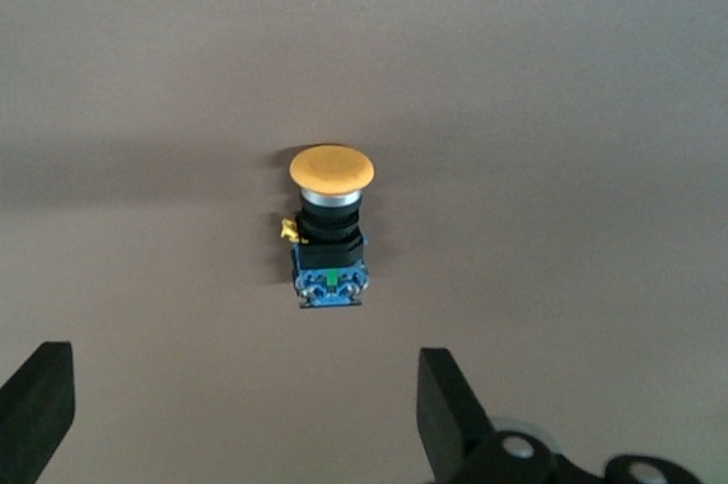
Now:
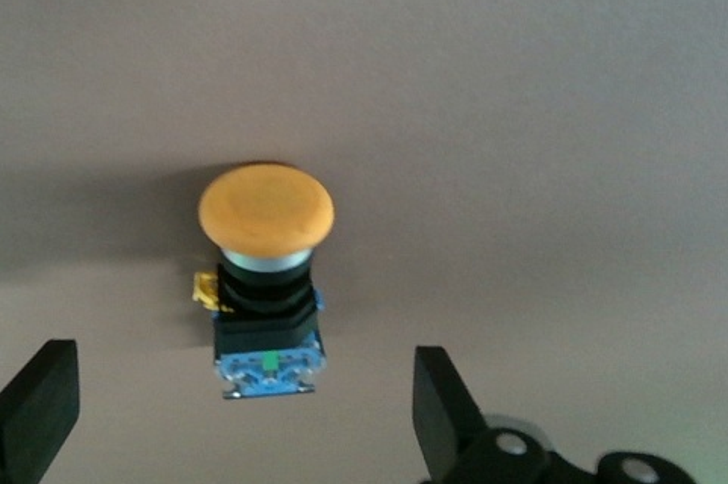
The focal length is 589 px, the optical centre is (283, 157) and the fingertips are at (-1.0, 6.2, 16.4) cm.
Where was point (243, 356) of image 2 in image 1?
[314, 272]
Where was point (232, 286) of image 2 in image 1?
[307, 220]
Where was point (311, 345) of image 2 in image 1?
[359, 266]
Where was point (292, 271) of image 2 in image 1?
[348, 207]
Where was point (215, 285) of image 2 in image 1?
[296, 226]
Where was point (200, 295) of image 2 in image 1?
[287, 231]
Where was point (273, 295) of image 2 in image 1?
[334, 226]
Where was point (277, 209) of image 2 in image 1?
[339, 167]
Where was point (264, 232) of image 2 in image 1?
[330, 179]
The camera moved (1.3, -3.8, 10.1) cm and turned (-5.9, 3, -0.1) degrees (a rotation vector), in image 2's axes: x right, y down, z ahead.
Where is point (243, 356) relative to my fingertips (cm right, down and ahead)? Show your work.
In image 1: (314, 272)
Lens distortion: small
With the camera's turn undone = (314, 272) rotated by (5.9, -3, 0.1) degrees = (283, 210)
Disparity in y = 210 - 356 = -146 px
Pixels from centre = 210 - 157 = 53 px
Depth = (focal length * move down - pixels from centre * move ahead) / disparity = (589 * (-3.8) - 53 * 10.1) / (-146) = (-2238.2 - 535.3) / (-146) = -2773.5 / (-146) = 19.0 cm
Right of the camera = (x - centre x) * depth / focal length = (243 - 283) * 19.0 / 589 = -1.3 cm
Down from the camera = (y - centre y) * depth / focal length = (356 - 157) * 19.0 / 589 = 6.4 cm
From the fingertips = (right, down, depth) - fingertips = (-1.3, 6.4, 19.0) - (-1.0, 6.2, 16.4) = (-0.3, 0.2, 2.6) cm
If I closed now, would that point be between the fingertips? no
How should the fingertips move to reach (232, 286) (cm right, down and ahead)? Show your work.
In image 1: (307, 220)
Lens distortion: small
With the camera's turn undone = (307, 220) rotated by (5.9, -3, 0.1) degrees = (276, 159)
Disparity in y = 159 - 286 = -127 px
Pixels from centre = 159 - 157 = 2 px
Depth = (focal length * move down - pixels from centre * move ahead) / disparity = (589 * (-3.8) - 2 * 10.1) / (-127) = (-2238.2 - 20.2) / (-127) = -2258.4 / (-127) = 17.8 cm
Right of the camera = (x - centre x) * depth / focal length = (232 - 283) * 17.8 / 589 = -1.5 cm
Down from the camera = (y - centre y) * depth / focal length = (286 - 157) * 17.8 / 589 = 3.9 cm
From the fingertips = (right, down, depth) - fingertips = (-1.5, 3.9, 17.8) - (-1.0, 6.2, 16.4) = (-0.5, -2.3, 1.4) cm
If I closed now, would that point be between the fingertips? no
